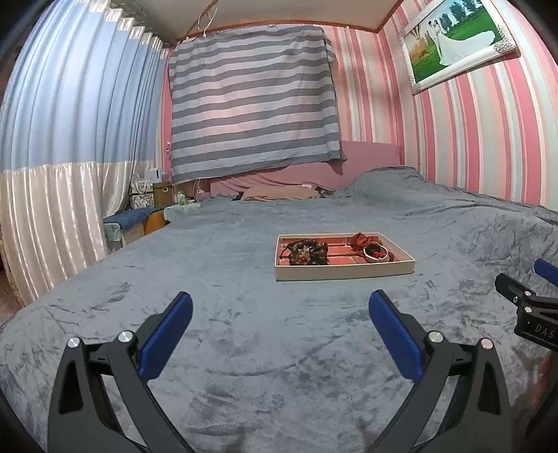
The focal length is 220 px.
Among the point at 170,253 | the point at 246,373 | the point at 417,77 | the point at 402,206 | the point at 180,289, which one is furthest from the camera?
the point at 417,77

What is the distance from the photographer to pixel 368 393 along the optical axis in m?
0.17

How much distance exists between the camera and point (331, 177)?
2.04m

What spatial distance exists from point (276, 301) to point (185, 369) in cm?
20.4

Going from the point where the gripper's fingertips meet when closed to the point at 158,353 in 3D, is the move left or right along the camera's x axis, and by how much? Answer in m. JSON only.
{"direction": "left", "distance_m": 0.048}

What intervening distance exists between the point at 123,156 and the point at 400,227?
7.605 ft

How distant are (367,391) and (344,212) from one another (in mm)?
1072

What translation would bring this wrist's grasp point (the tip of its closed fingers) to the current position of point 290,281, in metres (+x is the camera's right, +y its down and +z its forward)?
(0.023, 0.078, 0.316)

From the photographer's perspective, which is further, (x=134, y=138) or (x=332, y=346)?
(x=134, y=138)

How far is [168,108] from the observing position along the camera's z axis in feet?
6.48

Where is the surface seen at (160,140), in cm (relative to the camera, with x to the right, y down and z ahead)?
(-140.1, -103.9, 210.0)

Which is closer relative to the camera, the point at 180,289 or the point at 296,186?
the point at 180,289

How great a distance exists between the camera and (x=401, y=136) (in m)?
1.90

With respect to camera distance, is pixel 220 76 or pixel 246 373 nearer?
pixel 246 373

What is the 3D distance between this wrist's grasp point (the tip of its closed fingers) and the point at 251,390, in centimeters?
15.9

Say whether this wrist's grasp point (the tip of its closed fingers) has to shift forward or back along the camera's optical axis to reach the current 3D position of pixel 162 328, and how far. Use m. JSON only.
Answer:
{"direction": "back", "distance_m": 0.058}

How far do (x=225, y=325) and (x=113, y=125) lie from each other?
85.25 inches

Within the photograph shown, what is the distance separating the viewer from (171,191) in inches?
86.77

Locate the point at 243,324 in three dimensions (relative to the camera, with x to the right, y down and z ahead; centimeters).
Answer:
(-5.6, 15.1, 30.8)

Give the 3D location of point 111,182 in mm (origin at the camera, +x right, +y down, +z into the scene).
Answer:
(-1613, -438, 1564)

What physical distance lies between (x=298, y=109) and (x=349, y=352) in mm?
2105

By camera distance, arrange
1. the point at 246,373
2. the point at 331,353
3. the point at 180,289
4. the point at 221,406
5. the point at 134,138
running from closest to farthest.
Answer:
the point at 221,406 < the point at 246,373 < the point at 331,353 < the point at 180,289 < the point at 134,138

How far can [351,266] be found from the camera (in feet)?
1.43

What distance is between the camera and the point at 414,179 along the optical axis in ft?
5.05

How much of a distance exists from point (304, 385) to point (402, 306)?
0.756 ft

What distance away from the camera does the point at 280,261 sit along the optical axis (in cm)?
55.3

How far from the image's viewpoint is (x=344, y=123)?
203.4cm
